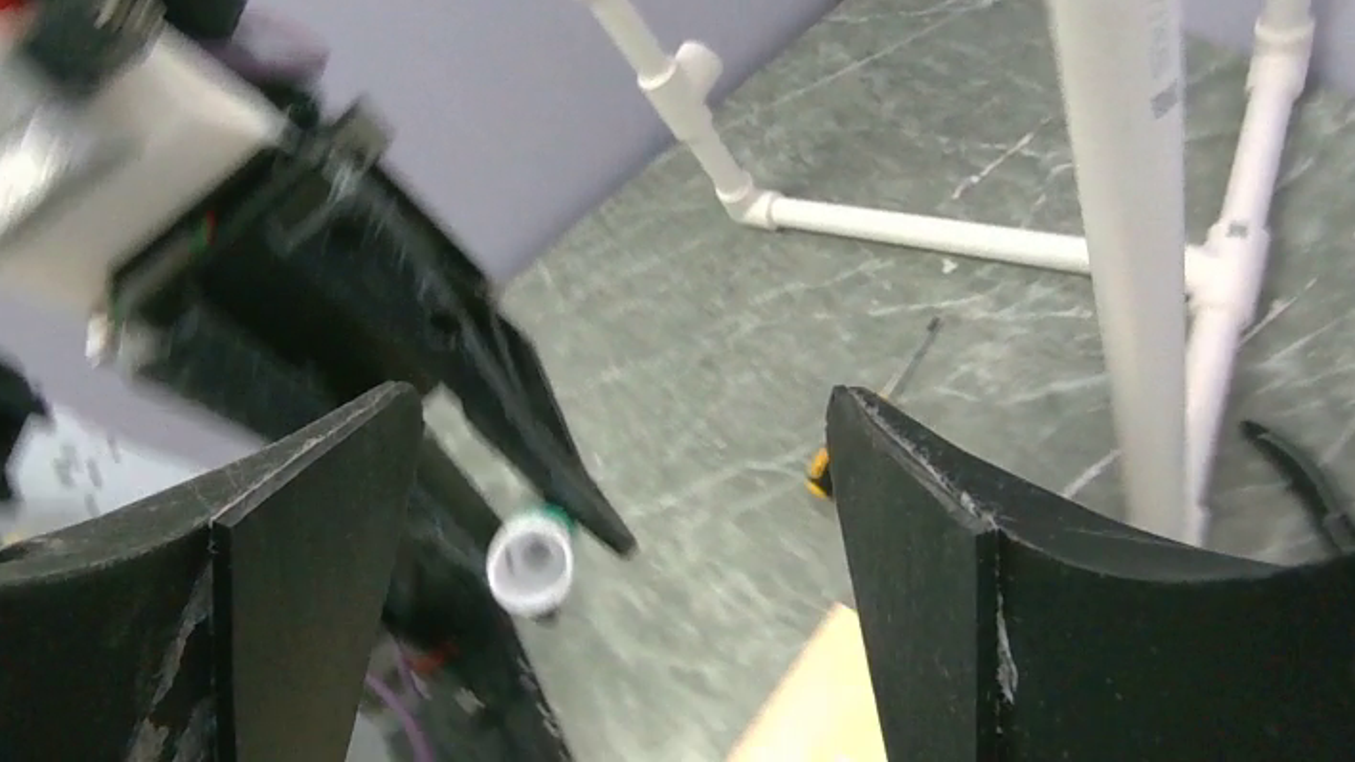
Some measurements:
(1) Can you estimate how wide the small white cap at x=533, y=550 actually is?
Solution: Around 2.0 centimetres.
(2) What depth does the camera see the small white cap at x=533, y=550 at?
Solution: Around 19.7 centimetres.
